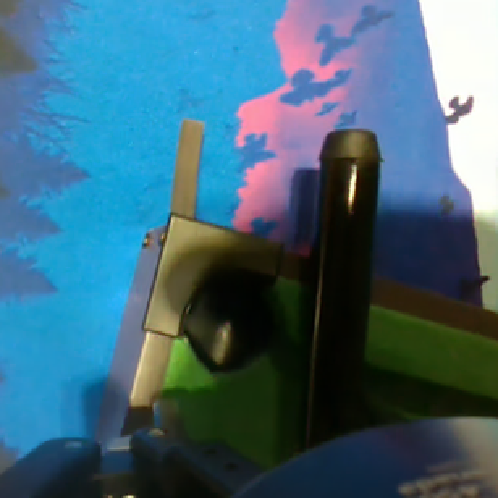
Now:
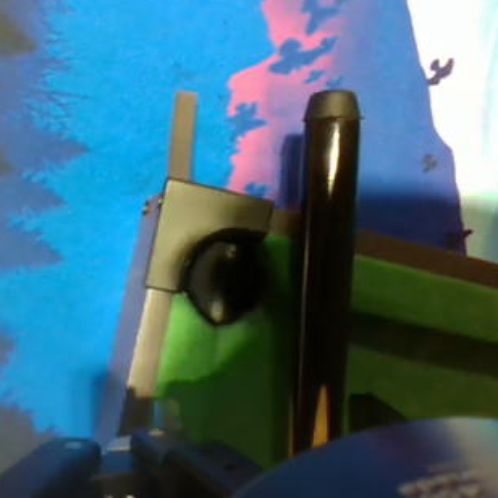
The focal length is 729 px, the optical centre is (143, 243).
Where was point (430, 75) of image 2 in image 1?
[449, 113]
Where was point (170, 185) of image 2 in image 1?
[174, 221]
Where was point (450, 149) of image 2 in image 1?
[468, 190]
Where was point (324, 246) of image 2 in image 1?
[336, 295]
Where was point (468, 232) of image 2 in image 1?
[484, 278]
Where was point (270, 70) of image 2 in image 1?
[281, 100]
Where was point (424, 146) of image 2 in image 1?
[441, 186]
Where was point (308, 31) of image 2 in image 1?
[322, 62]
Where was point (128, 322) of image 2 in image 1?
[123, 363]
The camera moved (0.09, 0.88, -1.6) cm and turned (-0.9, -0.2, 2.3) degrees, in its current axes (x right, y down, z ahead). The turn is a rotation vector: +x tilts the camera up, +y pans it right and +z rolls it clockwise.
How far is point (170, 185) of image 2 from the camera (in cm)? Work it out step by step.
Match in image 1: (174, 221)
Lens distortion: small
With the camera's turn undone = (174, 221) rotated by (0.9, 0.2, -2.3) degrees = (175, 208)
Shift in y = 208 − 185 = 23 px
Pixels from centre = 208 − 243 = -35 px
Depth = (focal length × move down − pixels from centre × move ahead) / shift = (729 × 0.88 − (-35) × (-1.6)) / 23 = (641.52 − 56) / 23 = 585.52 / 23 = 25.5 cm
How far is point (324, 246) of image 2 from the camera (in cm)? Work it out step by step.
Match in image 1: (336, 295)
Lens distortion: small
With the camera's turn undone = (336, 295) rotated by (0.9, 0.2, -2.3) degrees = (340, 276)
Shift in y = 276 − 246 = 30 px
Pixels from centre = 276 − 243 = 33 px
Depth = (focal length × move down − pixels from centre × move ahead) / shift = (729 × 0.88 − 33 × (-1.6)) / 30 = (641.52 − (-52.8)) / 30 = 694.32 / 30 = 23.1 cm
